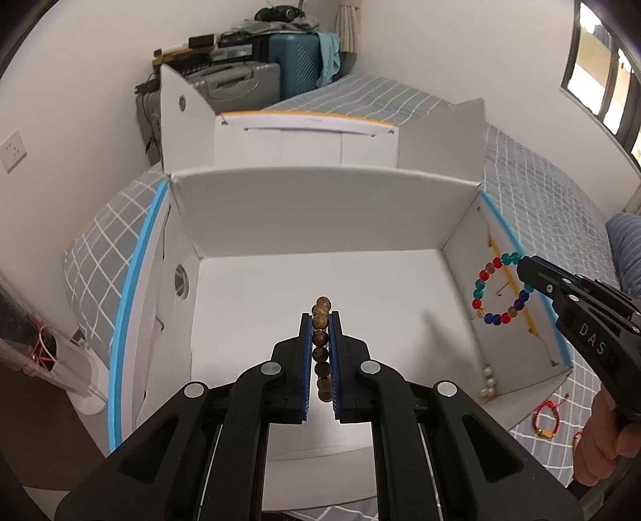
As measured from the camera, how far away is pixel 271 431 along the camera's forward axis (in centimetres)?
17.7

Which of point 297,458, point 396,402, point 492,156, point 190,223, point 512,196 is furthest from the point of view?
point 492,156

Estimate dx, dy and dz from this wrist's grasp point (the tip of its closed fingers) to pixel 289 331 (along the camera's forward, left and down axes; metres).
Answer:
(0.106, 0.029, 0.032)

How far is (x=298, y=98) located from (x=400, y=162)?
20.20 inches

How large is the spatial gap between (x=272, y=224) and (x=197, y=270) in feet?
0.34

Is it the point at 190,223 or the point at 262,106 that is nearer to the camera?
the point at 190,223

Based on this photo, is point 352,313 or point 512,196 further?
point 512,196

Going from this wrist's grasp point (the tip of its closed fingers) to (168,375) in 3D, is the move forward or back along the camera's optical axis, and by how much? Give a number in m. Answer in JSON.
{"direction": "forward", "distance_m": 0.021}

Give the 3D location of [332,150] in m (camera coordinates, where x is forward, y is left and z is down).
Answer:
(0.409, -0.025, -0.203)

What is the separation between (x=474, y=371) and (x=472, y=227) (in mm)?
172

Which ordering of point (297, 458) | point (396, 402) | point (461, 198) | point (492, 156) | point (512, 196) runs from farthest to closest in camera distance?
point (492, 156) → point (512, 196) → point (461, 198) → point (297, 458) → point (396, 402)

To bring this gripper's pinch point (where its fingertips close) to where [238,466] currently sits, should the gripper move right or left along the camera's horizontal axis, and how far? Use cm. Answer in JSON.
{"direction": "left", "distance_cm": 1.7}

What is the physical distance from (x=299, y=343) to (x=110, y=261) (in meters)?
0.32

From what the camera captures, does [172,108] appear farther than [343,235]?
No

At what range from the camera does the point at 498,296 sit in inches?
8.60

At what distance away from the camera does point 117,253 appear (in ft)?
0.84

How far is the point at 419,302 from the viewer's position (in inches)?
10.69

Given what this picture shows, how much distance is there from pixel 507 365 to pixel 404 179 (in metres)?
0.23

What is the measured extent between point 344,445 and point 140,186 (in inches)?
18.79

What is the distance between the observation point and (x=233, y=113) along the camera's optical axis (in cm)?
35.6

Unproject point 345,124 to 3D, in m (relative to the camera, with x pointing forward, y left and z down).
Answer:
(0.397, -0.049, -0.253)

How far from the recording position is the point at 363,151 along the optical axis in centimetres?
42.0

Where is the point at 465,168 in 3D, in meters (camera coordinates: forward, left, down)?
(0.258, -0.188, -0.121)

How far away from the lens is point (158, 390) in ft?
0.42

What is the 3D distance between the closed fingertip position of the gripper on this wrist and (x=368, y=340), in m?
0.13

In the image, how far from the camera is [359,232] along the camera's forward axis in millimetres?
277

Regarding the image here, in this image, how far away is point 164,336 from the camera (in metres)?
0.16
